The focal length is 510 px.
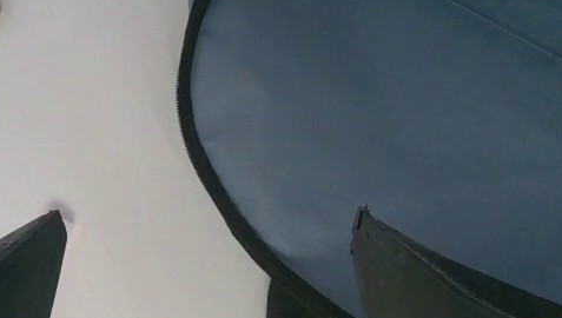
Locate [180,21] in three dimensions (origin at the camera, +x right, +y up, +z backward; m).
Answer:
(-0.072, 0.098, -0.360)

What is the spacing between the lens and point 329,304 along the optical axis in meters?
0.26

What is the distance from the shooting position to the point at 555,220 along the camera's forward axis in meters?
0.27

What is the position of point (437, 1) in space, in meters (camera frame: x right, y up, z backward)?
(0.085, 0.087, -0.296)

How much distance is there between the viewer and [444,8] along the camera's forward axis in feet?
0.97

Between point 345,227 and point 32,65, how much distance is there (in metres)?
0.28

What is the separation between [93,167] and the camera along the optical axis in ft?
1.19

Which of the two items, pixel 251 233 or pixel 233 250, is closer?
pixel 251 233

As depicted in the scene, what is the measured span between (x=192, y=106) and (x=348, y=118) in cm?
8.8

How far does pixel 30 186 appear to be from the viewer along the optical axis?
0.37 metres

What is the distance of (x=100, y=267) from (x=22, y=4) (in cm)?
22.8

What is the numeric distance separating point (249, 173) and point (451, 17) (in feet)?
0.46

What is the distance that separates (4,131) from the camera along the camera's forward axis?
15.18 inches

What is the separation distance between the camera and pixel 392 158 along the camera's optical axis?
11.34 inches

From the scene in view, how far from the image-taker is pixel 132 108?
0.36m

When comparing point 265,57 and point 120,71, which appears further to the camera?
point 120,71

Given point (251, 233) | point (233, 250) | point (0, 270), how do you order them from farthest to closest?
1. point (233, 250)
2. point (251, 233)
3. point (0, 270)

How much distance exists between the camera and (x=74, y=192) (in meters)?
0.36

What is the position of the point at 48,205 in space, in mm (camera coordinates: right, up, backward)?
(-177, -36, -367)

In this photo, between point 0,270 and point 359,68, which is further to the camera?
point 359,68

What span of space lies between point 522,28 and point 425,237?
119 millimetres

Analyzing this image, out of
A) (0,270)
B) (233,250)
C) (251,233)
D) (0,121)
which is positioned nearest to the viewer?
(0,270)

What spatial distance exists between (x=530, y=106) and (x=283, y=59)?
0.431ft
